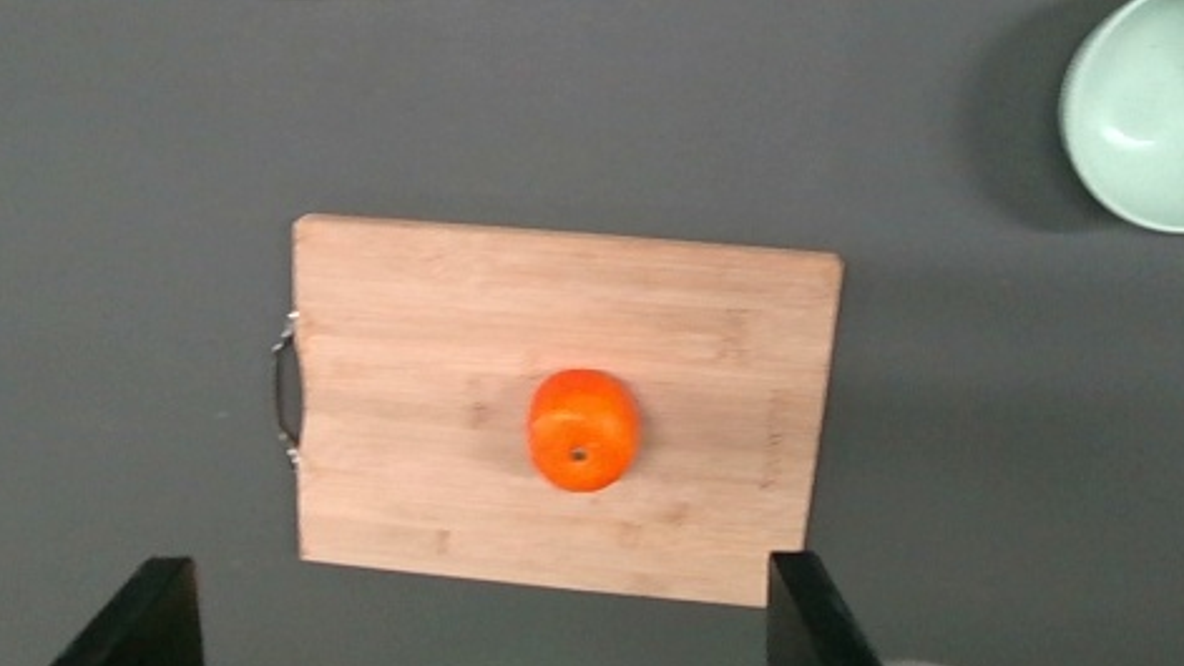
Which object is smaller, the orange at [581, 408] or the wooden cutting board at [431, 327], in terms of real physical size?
The orange.
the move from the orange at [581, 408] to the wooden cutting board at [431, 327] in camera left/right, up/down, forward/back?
Left 9.2cm, up 4.2cm and forward 4.9cm.
